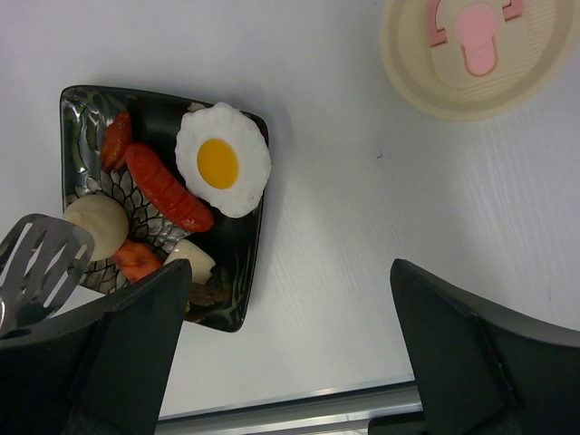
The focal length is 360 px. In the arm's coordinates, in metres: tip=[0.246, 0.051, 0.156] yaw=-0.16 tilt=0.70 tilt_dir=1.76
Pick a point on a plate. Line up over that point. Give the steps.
Plate: pixel (89, 108)
Going straight down, the gripper lands at: (342, 207)
Gap right in the picture: about -0.210 m
Gap up in the picture: about 0.082 m
Picture right, in the arm's axes = (cos(yaw), sin(yaw)) = (cos(-0.16), sin(-0.16)) = (0.987, -0.159)
Picture up, in the arm's axes = (-sin(yaw), cos(yaw)) = (0.159, 0.987)
Move = gap right * picture right + gap up * picture up = -0.210 * (0.987, -0.159) + 0.082 * (0.159, 0.987) = (-0.194, 0.114) m
New position = tip + move = (0.246, 0.051) + (-0.194, 0.114) = (0.052, 0.165) m
Distance to move = sqrt((-0.194)^2 + 0.114^2) = 0.225 m
Lined up before the move (within 0.02 m)? 0.225 >= 0.02, so no
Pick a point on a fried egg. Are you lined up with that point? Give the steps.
Fried egg: pixel (222, 156)
Going straight down, the gripper lands at: (342, 207)
Gap right in the picture: about -0.088 m
Gap up in the picture: about 0.042 m
Picture right, in the arm's axes = (cos(yaw), sin(yaw)) = (cos(-0.16), sin(-0.16)) = (0.987, -0.159)
Picture up, in the arm's axes = (-sin(yaw), cos(yaw)) = (0.159, 0.987)
Move = gap right * picture right + gap up * picture up = -0.088 * (0.987, -0.159) + 0.042 * (0.159, 0.987) = (-0.080, 0.055) m
New position = tip + move = (0.246, 0.051) + (-0.080, 0.055) = (0.166, 0.106) m
Distance to move = sqrt((-0.080)^2 + 0.055^2) = 0.097 m
Lined up (within 0.02 m)? 0.097 >= 0.02, so no
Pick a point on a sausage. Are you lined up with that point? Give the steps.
Sausage: pixel (156, 181)
Going straight down, the gripper lands at: (342, 207)
Gap right in the picture: about -0.145 m
Gap up in the picture: about 0.021 m
Picture right, in the arm's axes = (cos(yaw), sin(yaw)) = (cos(-0.16), sin(-0.16)) = (0.987, -0.159)
Picture up, in the arm's axes = (-sin(yaw), cos(yaw)) = (0.159, 0.987)
Move = gap right * picture right + gap up * picture up = -0.145 * (0.987, -0.159) + 0.021 * (0.159, 0.987) = (-0.140, 0.044) m
New position = tip + move = (0.246, 0.051) + (-0.140, 0.044) = (0.106, 0.095) m
Distance to move = sqrt((-0.140)^2 + 0.044^2) = 0.147 m
Lined up (within 0.02 m)? 0.147 >= 0.02, so no
